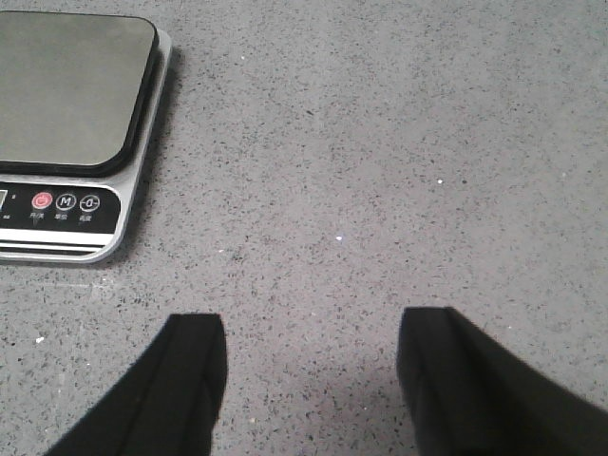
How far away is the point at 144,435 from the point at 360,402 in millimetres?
201

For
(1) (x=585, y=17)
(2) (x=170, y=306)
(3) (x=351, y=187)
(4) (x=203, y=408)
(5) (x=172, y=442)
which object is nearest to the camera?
(5) (x=172, y=442)

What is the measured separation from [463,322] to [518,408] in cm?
3.2

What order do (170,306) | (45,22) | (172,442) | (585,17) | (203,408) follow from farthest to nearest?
(585,17)
(45,22)
(170,306)
(203,408)
(172,442)

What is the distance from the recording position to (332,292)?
28.9 centimetres

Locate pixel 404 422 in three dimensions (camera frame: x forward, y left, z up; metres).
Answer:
(0.252, -0.055, -0.110)

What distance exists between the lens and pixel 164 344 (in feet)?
0.34

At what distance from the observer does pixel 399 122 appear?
364mm

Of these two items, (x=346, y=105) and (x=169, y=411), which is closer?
(x=169, y=411)

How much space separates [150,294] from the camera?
284mm

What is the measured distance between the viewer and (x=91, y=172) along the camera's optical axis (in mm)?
294

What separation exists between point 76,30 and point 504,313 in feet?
1.17

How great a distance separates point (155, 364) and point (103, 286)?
0.21 metres

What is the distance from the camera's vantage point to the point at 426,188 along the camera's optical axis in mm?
332

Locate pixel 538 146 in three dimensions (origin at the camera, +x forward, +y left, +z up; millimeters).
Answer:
(355, -179, 53)

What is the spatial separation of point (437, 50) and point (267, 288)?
0.861 ft

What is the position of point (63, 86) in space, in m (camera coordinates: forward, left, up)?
(0.321, 0.162, 0.088)

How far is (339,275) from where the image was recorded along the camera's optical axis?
0.29 meters

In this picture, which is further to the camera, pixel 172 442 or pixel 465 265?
pixel 465 265

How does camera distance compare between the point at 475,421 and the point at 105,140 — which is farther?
the point at 105,140

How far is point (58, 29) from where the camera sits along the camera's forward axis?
0.35m

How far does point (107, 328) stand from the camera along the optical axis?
0.895 ft

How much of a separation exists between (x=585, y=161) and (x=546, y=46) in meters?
0.13
